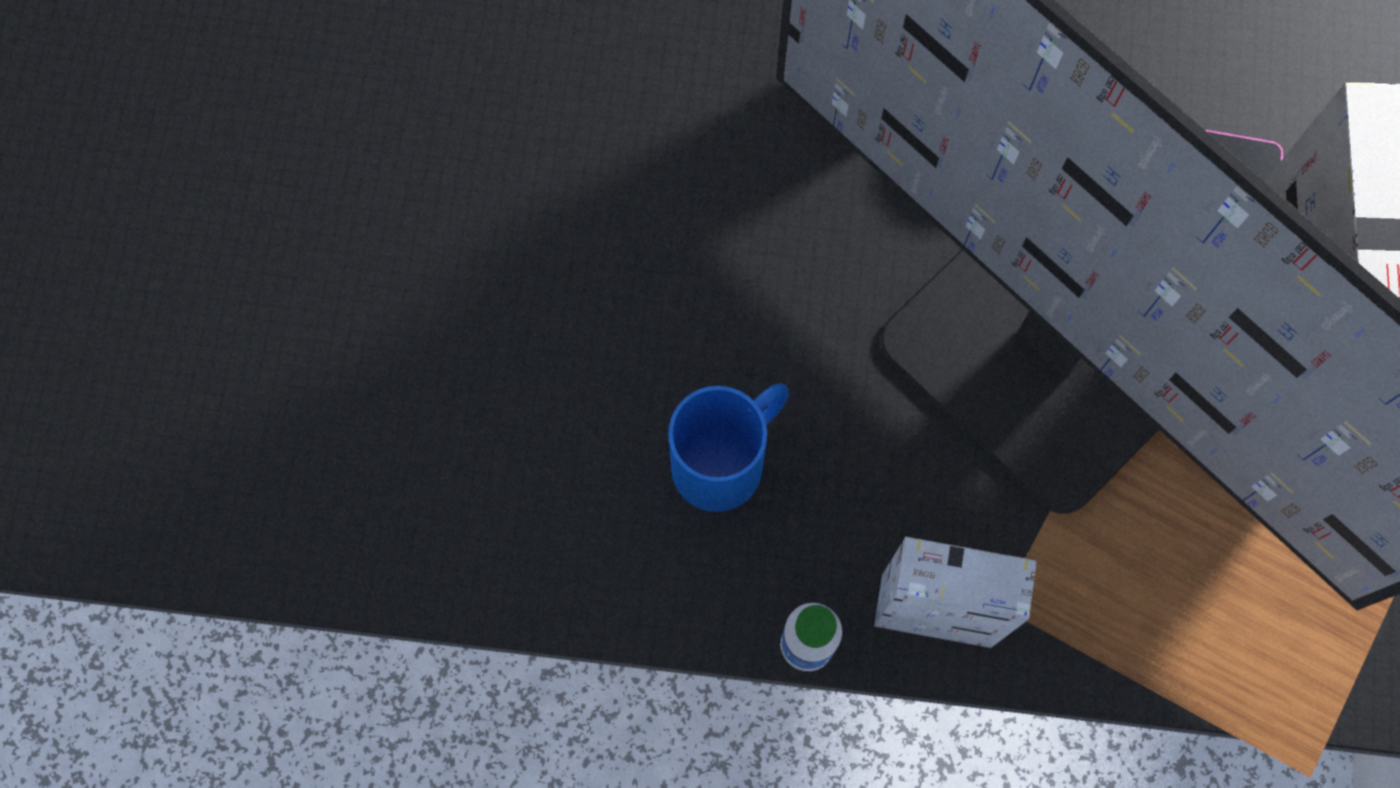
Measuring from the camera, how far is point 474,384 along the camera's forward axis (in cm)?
139.5

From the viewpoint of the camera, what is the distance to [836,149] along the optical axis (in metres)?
1.451

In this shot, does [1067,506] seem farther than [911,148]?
Yes

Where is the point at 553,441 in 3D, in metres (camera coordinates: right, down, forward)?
(-0.120, 0.039, 1.382)

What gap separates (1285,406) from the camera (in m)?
1.097

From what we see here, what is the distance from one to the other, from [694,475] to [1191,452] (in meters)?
0.375

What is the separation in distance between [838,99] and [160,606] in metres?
0.669

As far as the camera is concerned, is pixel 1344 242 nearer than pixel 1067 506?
Yes

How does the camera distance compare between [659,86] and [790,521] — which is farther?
[659,86]

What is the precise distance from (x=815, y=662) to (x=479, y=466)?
0.320 metres

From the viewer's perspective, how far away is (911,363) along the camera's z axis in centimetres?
138.8

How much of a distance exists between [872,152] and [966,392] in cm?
21.4

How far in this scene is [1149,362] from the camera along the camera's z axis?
121.0 cm

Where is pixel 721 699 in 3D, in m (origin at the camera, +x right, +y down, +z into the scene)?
(0.027, 0.390, 2.150)

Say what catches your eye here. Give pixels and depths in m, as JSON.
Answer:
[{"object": "box", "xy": [955, 592], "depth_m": 1.183}, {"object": "mug", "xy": [721, 444], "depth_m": 1.377}]

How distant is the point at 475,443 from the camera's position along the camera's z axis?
138.1 cm

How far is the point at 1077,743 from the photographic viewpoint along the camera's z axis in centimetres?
213.4

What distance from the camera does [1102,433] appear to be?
1.372 metres
